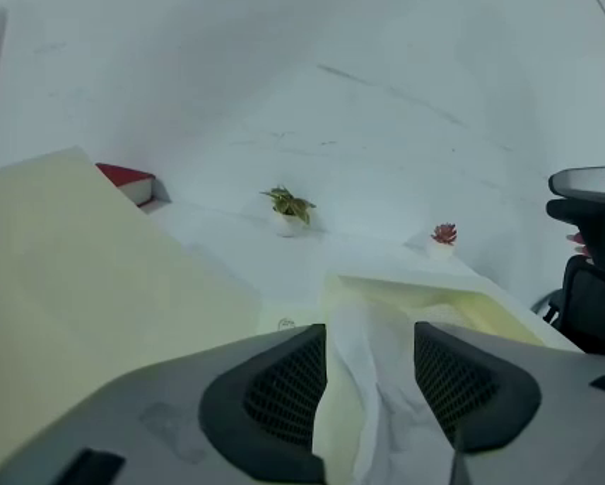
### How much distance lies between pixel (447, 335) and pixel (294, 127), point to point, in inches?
15.0

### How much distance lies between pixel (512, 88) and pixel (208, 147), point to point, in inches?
27.8

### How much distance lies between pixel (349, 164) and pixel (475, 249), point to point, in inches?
16.9

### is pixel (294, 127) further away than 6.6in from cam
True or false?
true

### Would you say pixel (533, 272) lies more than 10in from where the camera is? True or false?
true

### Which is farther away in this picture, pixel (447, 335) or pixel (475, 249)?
pixel (475, 249)

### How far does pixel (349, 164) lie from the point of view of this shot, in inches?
15.0

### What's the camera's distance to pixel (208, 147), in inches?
14.5

